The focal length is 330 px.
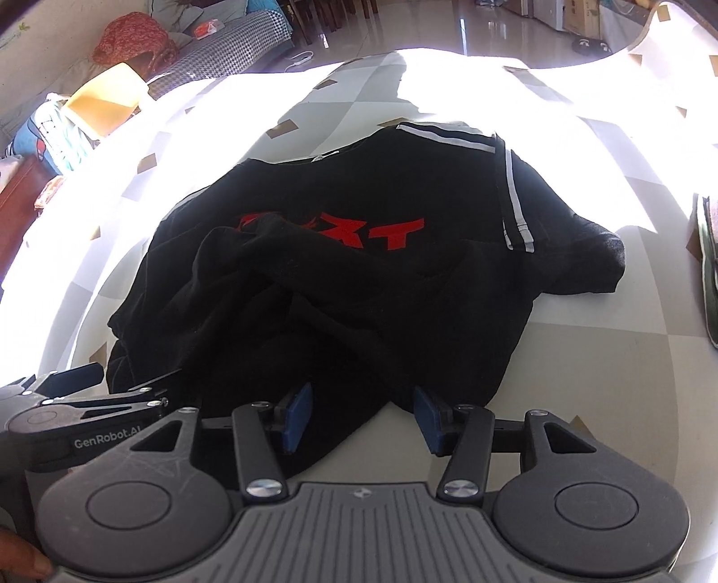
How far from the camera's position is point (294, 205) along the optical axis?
11.68 inches

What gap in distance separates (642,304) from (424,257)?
17.9cm

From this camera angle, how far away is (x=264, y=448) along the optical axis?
0.07 metres

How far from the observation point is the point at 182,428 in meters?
0.07

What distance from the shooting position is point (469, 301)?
0.633 ft

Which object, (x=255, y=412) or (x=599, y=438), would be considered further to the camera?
(x=599, y=438)

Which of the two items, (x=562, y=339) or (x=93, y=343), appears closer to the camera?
(x=562, y=339)

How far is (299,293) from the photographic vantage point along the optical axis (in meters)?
0.21

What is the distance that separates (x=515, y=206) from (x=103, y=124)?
954mm

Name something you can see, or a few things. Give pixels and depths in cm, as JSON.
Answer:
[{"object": "black shirt", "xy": [359, 287], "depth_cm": 21.1}]

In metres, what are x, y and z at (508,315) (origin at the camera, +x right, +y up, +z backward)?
(0.093, -0.002, -0.196)

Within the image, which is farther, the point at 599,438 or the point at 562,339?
the point at 562,339

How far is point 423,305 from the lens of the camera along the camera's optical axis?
0.655 ft

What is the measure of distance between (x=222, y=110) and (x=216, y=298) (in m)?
0.60

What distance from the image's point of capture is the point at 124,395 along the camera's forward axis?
141 mm

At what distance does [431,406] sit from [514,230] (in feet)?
0.57

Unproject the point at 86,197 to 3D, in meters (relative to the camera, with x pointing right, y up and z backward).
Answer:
(-0.534, 0.224, -0.461)

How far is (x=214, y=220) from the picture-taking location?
0.30 metres
